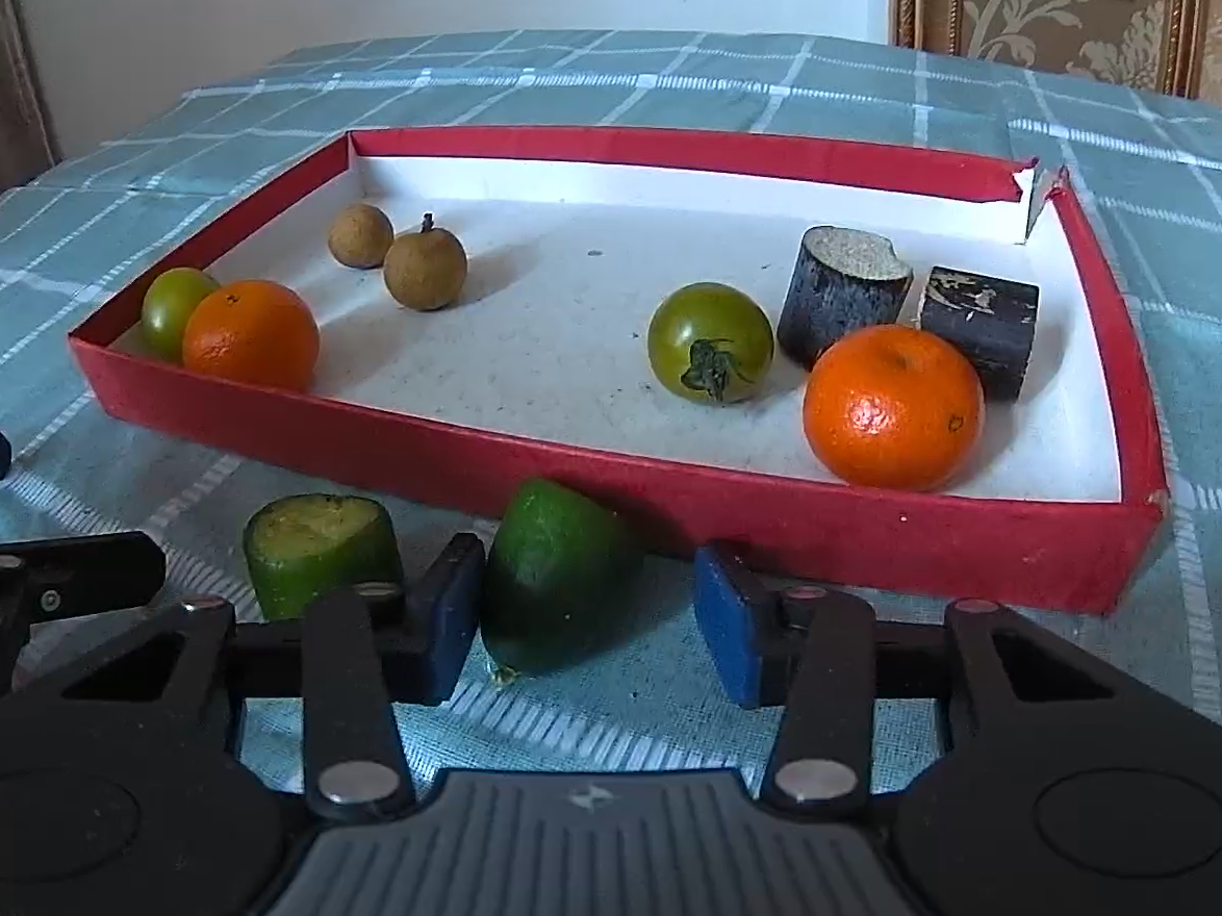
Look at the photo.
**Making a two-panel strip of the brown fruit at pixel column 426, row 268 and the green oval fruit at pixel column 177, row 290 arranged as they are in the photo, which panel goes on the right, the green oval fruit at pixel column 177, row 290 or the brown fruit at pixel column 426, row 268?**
the brown fruit

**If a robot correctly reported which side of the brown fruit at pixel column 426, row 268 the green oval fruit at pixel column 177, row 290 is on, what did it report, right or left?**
left

